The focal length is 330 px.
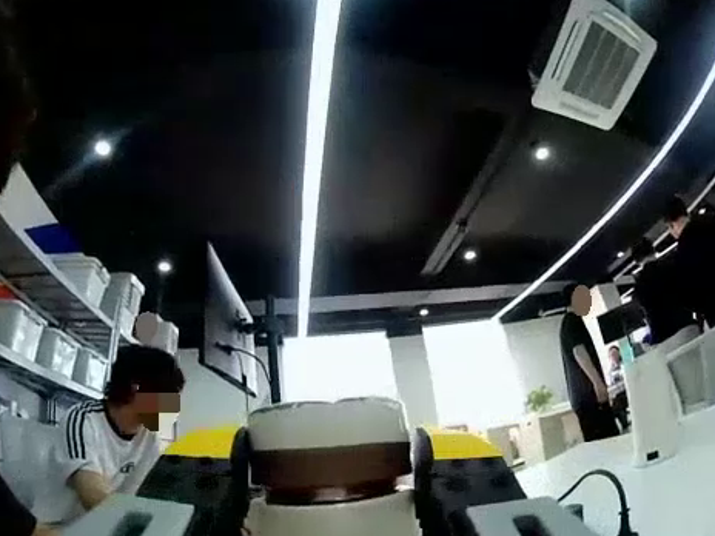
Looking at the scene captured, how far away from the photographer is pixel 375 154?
2476 mm

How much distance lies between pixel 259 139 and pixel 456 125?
4.912 feet

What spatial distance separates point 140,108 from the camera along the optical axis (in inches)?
66.30

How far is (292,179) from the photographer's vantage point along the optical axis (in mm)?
2537

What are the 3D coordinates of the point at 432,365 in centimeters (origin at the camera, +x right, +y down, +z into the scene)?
(117.0, 149.0, 476.1)

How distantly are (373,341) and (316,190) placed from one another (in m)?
3.243

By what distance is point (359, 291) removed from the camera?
4.278 meters

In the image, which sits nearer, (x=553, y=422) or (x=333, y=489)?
(x=333, y=489)

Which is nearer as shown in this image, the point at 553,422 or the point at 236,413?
the point at 553,422

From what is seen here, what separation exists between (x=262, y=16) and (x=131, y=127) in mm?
1230

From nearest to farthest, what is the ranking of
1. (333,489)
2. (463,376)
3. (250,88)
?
(333,489) → (250,88) → (463,376)

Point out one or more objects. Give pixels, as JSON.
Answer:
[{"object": "cream lid", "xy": [328, 425]}]

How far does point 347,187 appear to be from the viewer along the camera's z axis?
108.54 inches

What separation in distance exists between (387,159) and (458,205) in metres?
0.988

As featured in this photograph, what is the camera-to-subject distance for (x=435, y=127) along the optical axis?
2.286m

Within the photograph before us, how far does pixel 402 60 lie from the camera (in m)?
1.794

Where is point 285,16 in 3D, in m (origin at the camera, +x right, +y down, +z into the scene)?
(-0.376, -1.486, 1.446)

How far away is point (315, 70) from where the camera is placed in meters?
1.404
